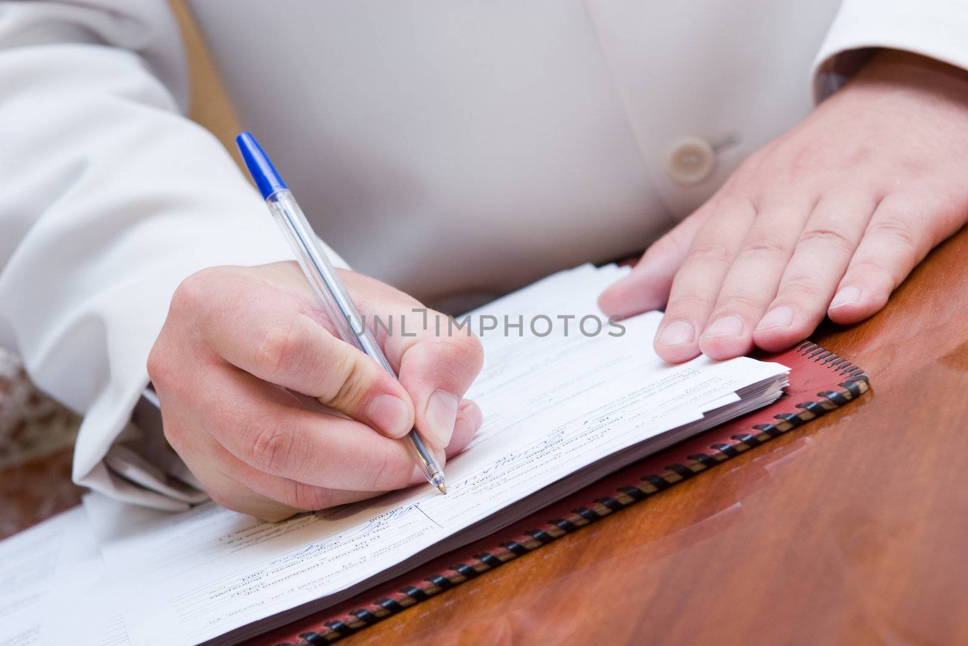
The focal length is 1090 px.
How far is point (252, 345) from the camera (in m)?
0.322
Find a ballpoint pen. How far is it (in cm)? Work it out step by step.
Pixel: (325, 278)
Edge pixels: (241, 132), (444, 493)
Size in the image = √((444 - 241)² + (493 - 132)²) = 414 px
Physical size ≈ 13.6 cm
Depth = focal length · physical size / size in the image = 1090 · 13.6 / 414 = 35.8 cm
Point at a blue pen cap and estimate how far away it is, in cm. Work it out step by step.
Pixel: (259, 164)
Edge pixels: (240, 132), (274, 192)
Size in the image = √((274 - 240)² + (192 - 132)²) = 69 px
Physical size ≈ 2.3 cm
Depth = focal length · physical size / size in the image = 1090 · 2.3 / 69 = 36.3 cm
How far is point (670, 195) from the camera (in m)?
0.521
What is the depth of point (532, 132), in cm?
49.6
